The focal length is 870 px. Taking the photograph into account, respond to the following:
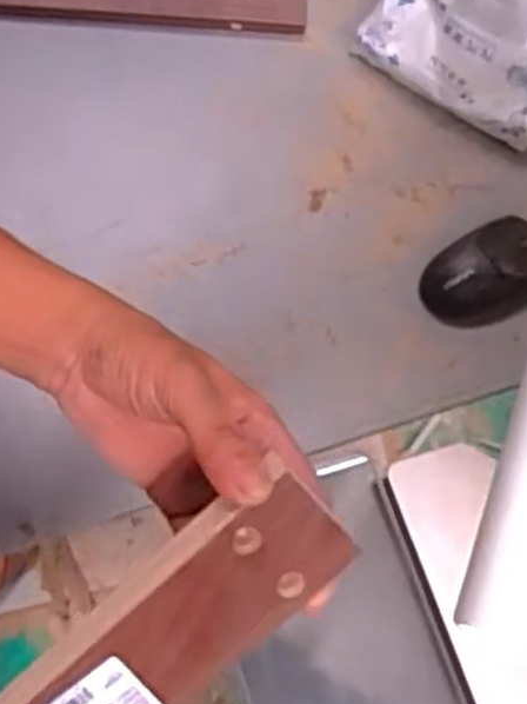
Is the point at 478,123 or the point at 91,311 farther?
the point at 478,123

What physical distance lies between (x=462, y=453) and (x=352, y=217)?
202 millimetres

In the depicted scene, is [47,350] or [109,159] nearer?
[47,350]

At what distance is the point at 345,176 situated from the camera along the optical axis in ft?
2.425

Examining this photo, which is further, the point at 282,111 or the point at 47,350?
the point at 282,111

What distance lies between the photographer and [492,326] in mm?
716

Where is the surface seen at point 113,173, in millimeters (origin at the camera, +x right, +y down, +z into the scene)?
(-128, -154, 726)

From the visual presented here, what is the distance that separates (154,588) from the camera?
1.267 feet

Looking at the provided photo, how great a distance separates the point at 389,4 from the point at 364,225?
0.192m

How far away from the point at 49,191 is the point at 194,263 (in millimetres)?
140

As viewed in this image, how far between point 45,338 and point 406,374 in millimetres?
339

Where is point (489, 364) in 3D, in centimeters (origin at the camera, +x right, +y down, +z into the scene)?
(16.9, 0.4, 71.1)

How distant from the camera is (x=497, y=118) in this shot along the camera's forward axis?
73.1 cm

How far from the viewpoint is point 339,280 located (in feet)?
2.332

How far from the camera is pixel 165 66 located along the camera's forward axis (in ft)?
2.462

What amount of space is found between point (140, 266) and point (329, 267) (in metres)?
0.152

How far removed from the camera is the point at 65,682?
0.388 meters

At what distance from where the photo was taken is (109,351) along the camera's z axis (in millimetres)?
428

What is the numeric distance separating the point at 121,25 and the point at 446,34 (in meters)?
0.283

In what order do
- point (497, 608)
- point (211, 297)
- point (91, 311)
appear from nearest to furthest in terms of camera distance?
point (497, 608) → point (91, 311) → point (211, 297)

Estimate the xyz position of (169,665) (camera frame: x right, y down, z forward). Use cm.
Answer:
(-4.2, 13.1, 40.1)

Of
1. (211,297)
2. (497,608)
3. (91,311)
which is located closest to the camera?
(497,608)

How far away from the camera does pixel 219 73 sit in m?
0.755
